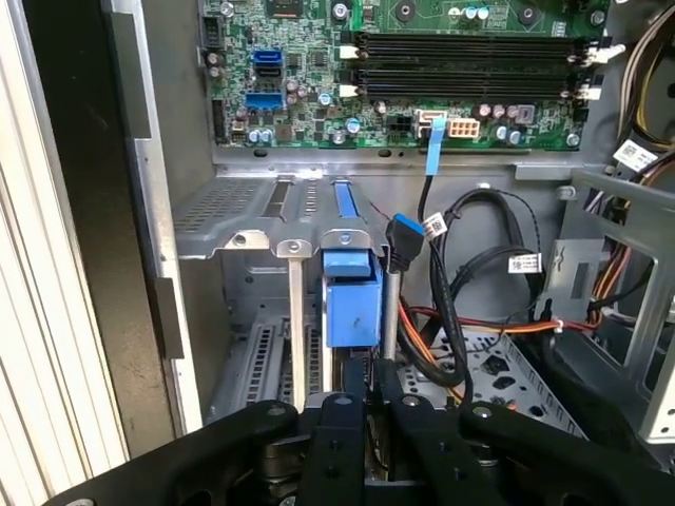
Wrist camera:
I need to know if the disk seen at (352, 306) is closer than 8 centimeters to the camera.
Nope.
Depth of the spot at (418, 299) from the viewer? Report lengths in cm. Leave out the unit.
33.3
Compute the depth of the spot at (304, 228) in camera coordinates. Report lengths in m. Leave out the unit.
0.167
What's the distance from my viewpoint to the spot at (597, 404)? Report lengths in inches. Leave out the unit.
9.5
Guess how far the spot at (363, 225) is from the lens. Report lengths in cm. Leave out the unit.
16.4
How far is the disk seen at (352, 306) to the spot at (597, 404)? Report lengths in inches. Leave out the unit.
7.1
